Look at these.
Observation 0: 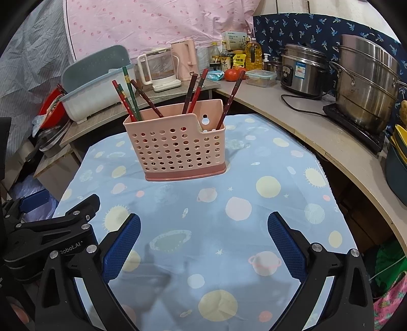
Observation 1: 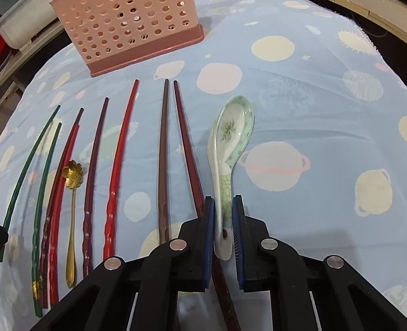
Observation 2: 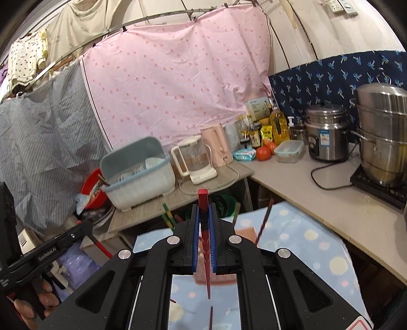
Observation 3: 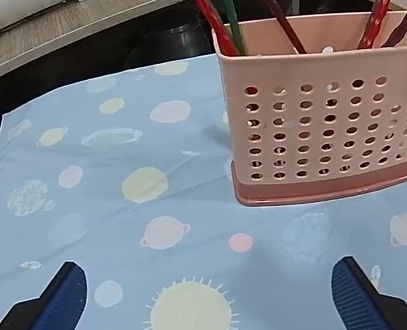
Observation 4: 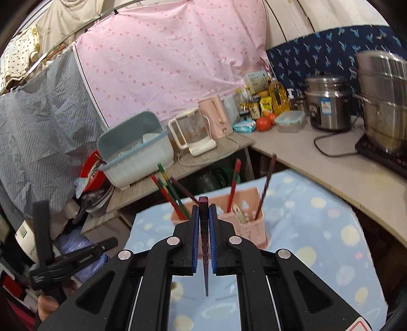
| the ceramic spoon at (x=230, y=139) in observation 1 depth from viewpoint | 6.2 inches |
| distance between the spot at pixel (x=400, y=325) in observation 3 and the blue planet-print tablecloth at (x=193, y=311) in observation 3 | 8.3 inches |
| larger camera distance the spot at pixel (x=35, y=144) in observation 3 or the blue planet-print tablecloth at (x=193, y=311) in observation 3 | the spot at pixel (x=35, y=144) in observation 3 |
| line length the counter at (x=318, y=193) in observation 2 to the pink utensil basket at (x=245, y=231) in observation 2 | 14.4 inches |
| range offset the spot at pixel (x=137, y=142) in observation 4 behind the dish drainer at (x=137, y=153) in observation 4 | 6.3 inches |
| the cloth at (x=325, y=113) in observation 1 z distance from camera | 6.3 inches |
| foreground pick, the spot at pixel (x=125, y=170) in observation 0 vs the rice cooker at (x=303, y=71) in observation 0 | the spot at pixel (x=125, y=170) in observation 0 |
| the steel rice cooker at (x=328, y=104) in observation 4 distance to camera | 19.1 inches |
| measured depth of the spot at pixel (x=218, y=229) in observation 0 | 10.0 inches |
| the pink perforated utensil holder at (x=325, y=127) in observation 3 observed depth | 10.5 inches |
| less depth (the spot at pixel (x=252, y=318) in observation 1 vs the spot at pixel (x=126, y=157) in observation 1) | the spot at pixel (x=252, y=318) in observation 1 |
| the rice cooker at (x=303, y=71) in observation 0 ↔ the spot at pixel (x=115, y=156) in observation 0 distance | 33.3 inches |
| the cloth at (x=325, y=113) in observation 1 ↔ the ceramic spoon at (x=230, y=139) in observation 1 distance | 3.5 inches |
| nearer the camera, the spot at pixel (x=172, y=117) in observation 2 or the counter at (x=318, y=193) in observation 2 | the counter at (x=318, y=193) in observation 2 |
